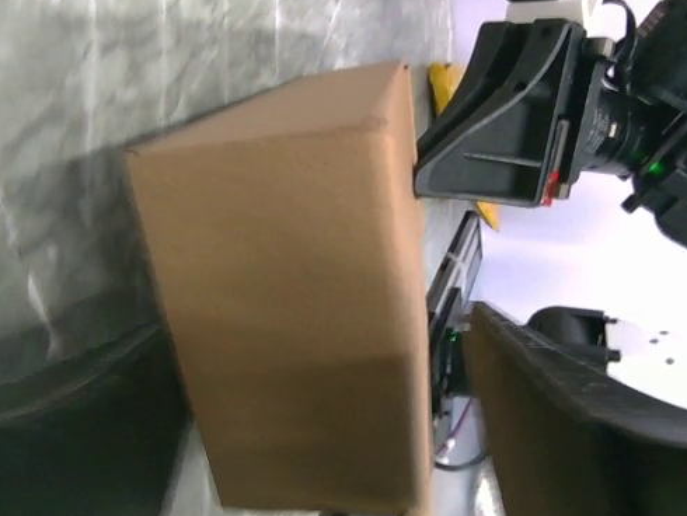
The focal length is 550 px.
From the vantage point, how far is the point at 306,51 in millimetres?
270

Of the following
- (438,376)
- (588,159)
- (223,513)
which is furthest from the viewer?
(438,376)

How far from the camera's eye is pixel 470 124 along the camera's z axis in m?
0.277

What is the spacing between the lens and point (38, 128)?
136 mm

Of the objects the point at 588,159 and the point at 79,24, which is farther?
the point at 588,159

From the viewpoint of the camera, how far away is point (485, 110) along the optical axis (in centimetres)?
27.9

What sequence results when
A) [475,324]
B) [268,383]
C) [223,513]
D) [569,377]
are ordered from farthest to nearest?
1. [223,513]
2. [475,324]
3. [268,383]
4. [569,377]

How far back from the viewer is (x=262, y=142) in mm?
97

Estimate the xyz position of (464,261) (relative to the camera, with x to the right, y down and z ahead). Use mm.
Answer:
(148, 4, 669)

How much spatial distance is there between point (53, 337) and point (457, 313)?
0.491m

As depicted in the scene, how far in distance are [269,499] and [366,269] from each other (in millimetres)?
64

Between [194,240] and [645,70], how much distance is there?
31.8 cm

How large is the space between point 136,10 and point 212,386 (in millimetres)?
117

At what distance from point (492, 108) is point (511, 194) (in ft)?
0.161

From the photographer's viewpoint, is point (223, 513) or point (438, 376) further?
point (438, 376)

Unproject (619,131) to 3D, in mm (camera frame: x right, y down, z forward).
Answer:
(169, -78, 329)

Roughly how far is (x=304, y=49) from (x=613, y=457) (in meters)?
0.246

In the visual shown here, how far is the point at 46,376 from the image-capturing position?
0.092 meters

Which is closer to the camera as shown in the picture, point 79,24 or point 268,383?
point 268,383

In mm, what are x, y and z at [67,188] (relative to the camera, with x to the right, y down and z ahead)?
(-72, -18, 144)

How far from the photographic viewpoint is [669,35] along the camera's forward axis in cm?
30.7

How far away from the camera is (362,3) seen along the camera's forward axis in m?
0.343

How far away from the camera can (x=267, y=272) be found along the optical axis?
0.108 metres
